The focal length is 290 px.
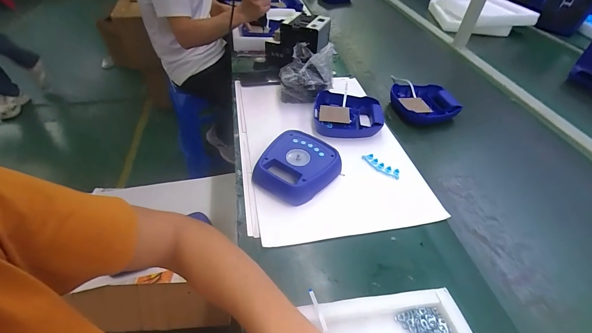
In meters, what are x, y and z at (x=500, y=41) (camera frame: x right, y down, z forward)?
(0.887, -0.543, 1.237)

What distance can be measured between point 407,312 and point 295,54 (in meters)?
0.686

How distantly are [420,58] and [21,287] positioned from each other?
157.2 centimetres

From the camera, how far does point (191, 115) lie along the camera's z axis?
4.366 ft

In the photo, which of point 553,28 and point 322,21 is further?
point 553,28

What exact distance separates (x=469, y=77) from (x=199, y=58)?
1.083m

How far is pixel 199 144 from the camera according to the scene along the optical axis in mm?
1456

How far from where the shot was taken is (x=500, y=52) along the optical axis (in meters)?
1.224

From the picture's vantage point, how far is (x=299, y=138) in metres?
0.651

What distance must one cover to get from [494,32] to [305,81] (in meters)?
1.032

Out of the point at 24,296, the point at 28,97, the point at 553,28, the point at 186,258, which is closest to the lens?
the point at 24,296

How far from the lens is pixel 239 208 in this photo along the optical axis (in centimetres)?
55.3

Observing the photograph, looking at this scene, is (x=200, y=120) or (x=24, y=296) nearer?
(x=24, y=296)

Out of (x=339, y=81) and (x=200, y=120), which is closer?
(x=339, y=81)

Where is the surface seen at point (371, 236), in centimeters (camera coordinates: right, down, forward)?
(14.1, 13.1, 53.2)

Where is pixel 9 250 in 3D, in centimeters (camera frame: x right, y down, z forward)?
(-24.2, 7.1, 24.2)

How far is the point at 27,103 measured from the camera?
75.79 inches

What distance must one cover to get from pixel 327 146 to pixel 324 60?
288 mm

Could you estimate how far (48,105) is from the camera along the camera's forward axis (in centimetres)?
198.5

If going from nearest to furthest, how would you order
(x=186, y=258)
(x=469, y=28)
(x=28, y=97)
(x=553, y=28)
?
(x=186, y=258)
(x=469, y=28)
(x=553, y=28)
(x=28, y=97)

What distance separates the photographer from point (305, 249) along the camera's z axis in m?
0.510

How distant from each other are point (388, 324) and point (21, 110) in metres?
2.495

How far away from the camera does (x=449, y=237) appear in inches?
21.03
